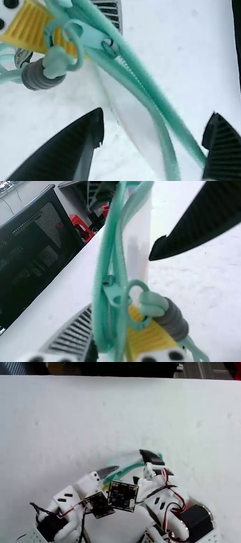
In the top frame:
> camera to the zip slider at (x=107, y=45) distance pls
114 mm
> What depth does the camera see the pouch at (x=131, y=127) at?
325 mm
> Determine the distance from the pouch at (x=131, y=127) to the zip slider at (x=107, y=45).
224 mm
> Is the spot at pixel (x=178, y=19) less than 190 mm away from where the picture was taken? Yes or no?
no
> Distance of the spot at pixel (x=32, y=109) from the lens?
261 mm
